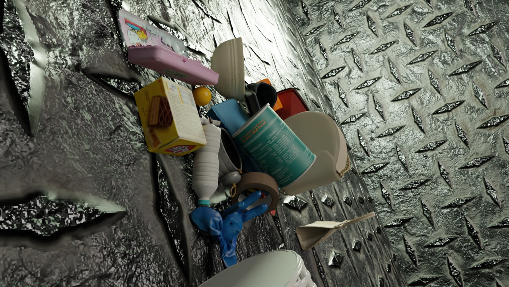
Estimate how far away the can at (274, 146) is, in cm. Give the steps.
Endpoints: (248, 119), (301, 175)
Real size: about 15.5 cm
Size in the image = sqrt((301 - 248)^2 + (175 - 119)^2) = 77 px
Focal length: about 360 px
Depth = focal length * real size / size in the image = 360 * 15.5 / 77 = 72.5 cm
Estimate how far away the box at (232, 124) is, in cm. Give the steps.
Endpoints: (219, 103), (266, 172)
Real size: about 19.2 cm
Size in the image = sqrt((266 - 219)^2 + (172 - 103)^2) = 83 px
Depth = focal length * real size / size in the image = 360 * 19.2 / 83 = 83.3 cm
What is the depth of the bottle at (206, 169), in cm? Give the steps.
Endpoints: (208, 123), (204, 205)
Real size: about 14.1 cm
Size in the image = sqrt((208 - 204)^2 + (205 - 123)^2) = 82 px
Depth = focal length * real size / size in the image = 360 * 14.1 / 82 = 61.9 cm
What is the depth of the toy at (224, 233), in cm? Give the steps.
Endpoints: (203, 232), (260, 191)
Real size: about 11.9 cm
Size in the image = sqrt((260 - 203)^2 + (232 - 191)^2) = 70 px
Depth = focal length * real size / size in the image = 360 * 11.9 / 70 = 61.2 cm
